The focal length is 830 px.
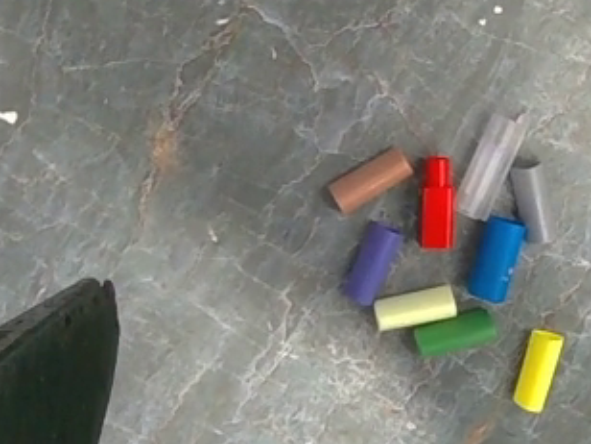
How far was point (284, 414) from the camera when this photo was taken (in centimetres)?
33.1

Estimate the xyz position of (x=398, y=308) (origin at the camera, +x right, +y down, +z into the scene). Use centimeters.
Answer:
(3.9, 3.3, 31.4)

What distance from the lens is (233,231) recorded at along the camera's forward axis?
31.8 centimetres

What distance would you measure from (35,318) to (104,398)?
29 mm

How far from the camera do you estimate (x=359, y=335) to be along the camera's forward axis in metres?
0.325

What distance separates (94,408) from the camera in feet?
0.459

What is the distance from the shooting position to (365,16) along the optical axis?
0.996 ft

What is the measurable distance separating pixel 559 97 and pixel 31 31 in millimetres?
197

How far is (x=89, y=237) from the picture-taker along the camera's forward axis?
0.319 m

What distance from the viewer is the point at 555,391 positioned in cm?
32.9

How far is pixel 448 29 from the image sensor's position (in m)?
0.304

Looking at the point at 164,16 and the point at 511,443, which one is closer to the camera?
the point at 164,16

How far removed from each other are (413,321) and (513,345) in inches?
1.76

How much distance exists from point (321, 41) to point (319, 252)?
0.080 metres

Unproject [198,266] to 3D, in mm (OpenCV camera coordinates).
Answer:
(-36, 17, 320)

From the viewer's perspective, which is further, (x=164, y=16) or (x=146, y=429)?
(x=146, y=429)

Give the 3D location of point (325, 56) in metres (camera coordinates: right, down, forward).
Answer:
(0.012, -0.061, 0.306)

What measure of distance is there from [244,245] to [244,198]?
18mm

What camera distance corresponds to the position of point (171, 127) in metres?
0.311
